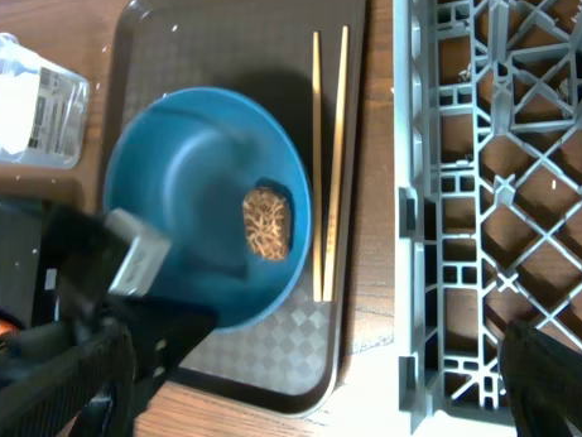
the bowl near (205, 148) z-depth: 0.387 m
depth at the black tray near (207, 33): 0.431 m
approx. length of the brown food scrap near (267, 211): 0.060 m
